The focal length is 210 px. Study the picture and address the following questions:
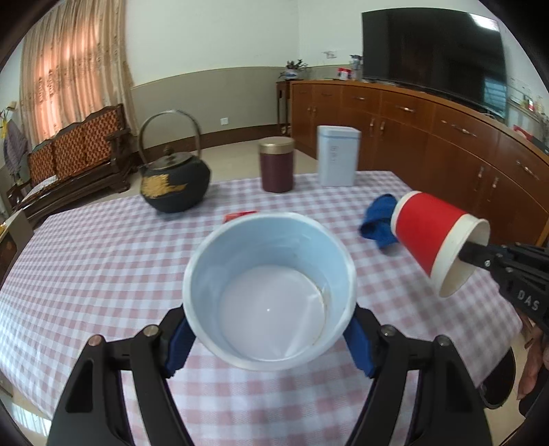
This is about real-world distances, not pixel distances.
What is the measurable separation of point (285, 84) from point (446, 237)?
7.886 ft

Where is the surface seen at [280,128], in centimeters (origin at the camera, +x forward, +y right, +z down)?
(233.5, 14.9, -128.7)

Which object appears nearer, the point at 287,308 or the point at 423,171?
the point at 287,308

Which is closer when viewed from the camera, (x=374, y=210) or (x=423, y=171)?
(x=374, y=210)

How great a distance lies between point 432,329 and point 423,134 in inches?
42.17

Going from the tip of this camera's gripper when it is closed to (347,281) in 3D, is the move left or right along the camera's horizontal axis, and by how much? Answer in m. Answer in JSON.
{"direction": "right", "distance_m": 0.038}

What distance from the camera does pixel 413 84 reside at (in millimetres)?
848

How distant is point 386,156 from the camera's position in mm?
1079

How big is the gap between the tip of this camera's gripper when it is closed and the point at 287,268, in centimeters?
1.9

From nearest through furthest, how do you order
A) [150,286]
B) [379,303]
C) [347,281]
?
[347,281] < [379,303] < [150,286]

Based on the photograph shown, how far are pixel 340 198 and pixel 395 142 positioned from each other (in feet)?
3.140

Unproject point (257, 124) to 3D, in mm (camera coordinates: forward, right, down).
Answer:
(2365, -144, -1366)

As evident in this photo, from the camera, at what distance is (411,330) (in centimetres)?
17.2

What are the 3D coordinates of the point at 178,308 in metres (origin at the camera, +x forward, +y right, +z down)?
(0.092, -0.045, 0.037)

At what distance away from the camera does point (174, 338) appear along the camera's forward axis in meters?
0.072

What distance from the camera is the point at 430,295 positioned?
20.1 cm

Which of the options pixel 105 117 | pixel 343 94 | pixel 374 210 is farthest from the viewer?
pixel 105 117

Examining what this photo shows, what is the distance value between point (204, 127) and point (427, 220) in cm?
254.1

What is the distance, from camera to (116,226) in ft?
1.153

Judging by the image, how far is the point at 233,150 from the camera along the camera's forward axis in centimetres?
218.0

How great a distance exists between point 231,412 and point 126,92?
264.5cm

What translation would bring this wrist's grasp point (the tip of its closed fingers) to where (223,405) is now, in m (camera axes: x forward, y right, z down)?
(0.003, -0.039, 0.114)

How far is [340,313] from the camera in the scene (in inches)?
3.41

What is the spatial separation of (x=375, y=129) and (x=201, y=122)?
6.213 feet

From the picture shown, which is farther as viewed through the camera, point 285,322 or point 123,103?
point 123,103

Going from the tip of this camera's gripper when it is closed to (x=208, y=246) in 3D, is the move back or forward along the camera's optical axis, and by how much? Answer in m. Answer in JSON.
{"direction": "back", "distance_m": 0.023}

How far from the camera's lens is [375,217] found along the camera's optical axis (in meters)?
0.273
